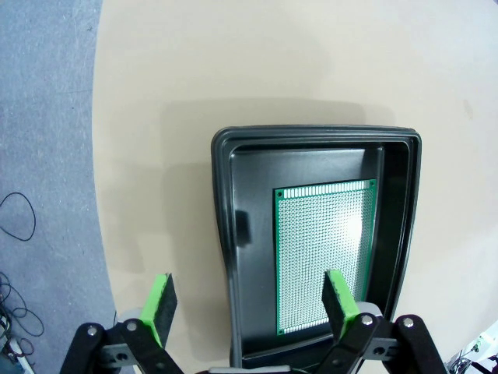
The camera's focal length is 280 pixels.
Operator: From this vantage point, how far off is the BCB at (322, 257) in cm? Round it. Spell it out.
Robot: twenty centimetres
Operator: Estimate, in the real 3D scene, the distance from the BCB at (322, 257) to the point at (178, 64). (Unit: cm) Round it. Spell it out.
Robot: sixteen centimetres
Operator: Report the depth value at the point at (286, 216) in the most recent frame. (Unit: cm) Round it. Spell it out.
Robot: eighteen centimetres
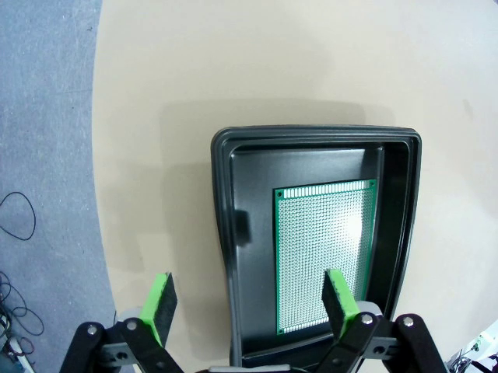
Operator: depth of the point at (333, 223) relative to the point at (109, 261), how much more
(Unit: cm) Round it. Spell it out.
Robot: four centimetres
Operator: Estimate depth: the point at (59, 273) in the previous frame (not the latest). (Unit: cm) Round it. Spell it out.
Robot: ninety-three centimetres
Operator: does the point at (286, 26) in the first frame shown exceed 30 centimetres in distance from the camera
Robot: nope
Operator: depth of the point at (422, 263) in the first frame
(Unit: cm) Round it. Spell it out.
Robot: twenty-four centimetres
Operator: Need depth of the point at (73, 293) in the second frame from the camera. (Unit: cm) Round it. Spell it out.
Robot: ninety-six centimetres
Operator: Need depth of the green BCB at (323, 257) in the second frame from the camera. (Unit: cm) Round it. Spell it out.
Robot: twenty centimetres
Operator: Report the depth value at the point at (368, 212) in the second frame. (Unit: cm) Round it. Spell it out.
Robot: twenty centimetres
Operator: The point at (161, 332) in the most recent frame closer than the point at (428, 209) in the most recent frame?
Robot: yep
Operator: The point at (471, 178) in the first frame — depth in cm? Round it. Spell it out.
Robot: twenty-four centimetres
